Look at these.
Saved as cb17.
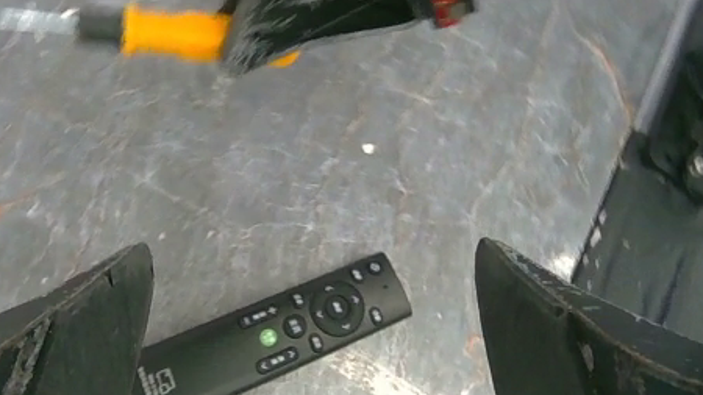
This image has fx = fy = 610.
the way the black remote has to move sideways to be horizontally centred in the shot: right.
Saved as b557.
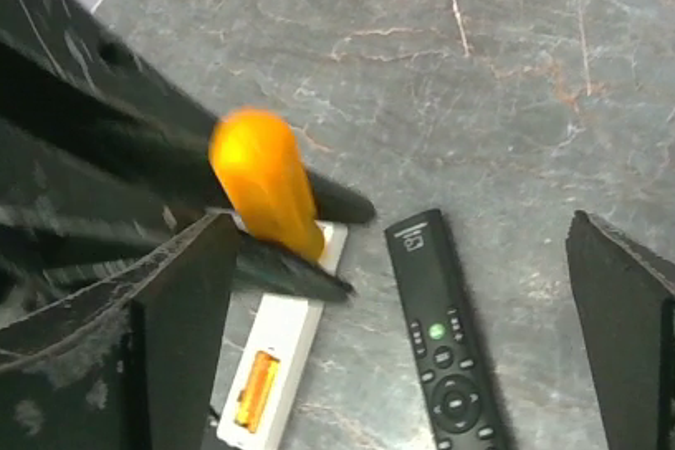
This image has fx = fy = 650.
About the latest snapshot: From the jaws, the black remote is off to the right as seen in the photo.
